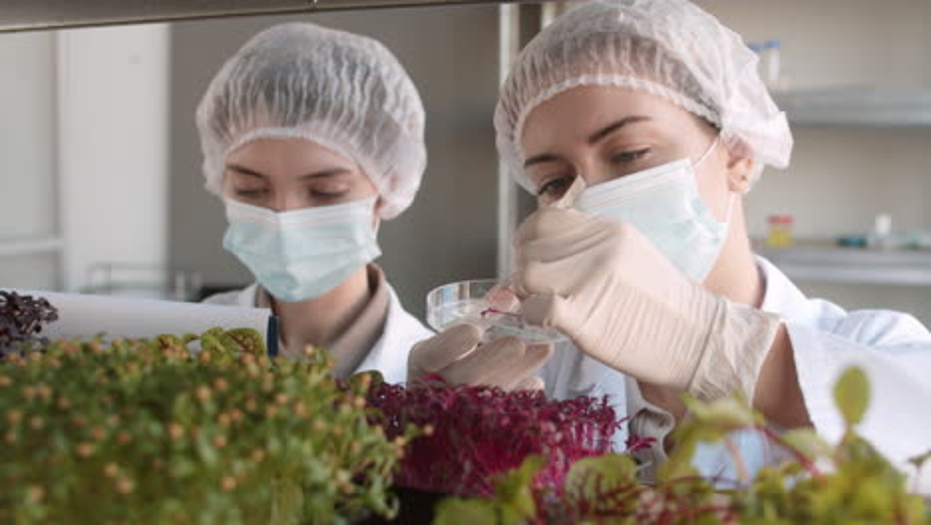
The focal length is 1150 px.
Give me the depth of the woman in hairnet at pixel <317, 187>. Answer in a sentence. The distance between the lens and the woman in hairnet at pixel <317, 187> is 100.3 cm.
Give me the depth of the petri dish at pixel <482, 313>. Answer in a sentence. The distance between the lens and the petri dish at pixel <482, 313> is 73.4 cm.
Give me the depth of the latex glove at pixel <635, 307>. Answer in a sentence. The distance between the lens and the latex glove at pixel <635, 307> is 68.0 cm.
Give me the depth of the surgical face mask at pixel <301, 245>. Answer in a sentence. The distance between the lens and the surgical face mask at pixel <301, 245> is 98.6 cm.
